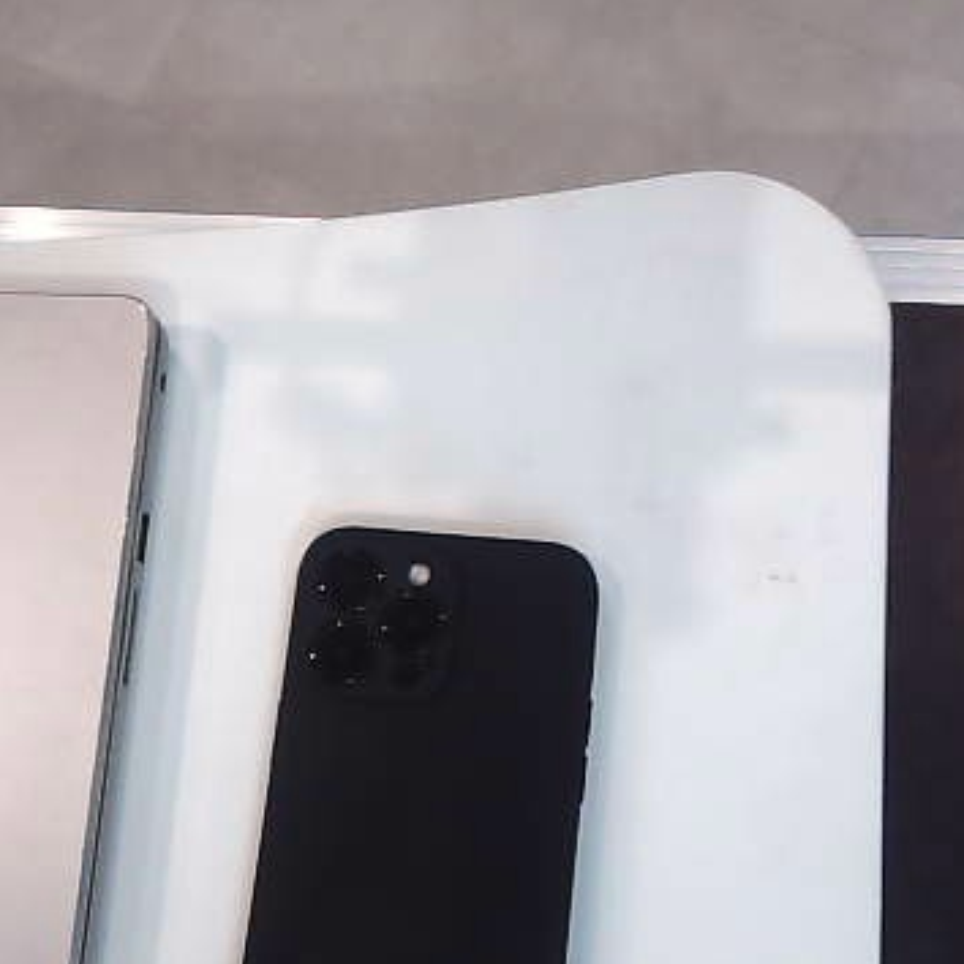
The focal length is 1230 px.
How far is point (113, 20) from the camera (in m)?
1.182
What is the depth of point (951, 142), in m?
1.034
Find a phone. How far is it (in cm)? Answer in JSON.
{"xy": [415, 870], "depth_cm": 30.4}
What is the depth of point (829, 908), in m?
0.301
